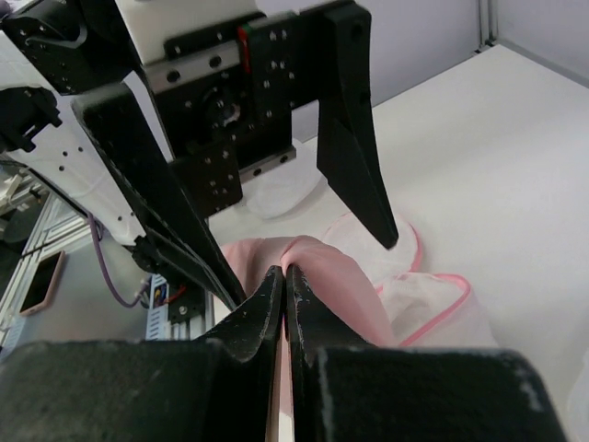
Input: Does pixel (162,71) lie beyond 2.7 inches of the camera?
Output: yep
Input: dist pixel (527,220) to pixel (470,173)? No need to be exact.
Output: approximately 5 inches
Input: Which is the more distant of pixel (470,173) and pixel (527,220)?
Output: pixel (470,173)
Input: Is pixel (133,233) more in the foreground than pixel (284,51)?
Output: nope
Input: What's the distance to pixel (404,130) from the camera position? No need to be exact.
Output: approximately 27 inches
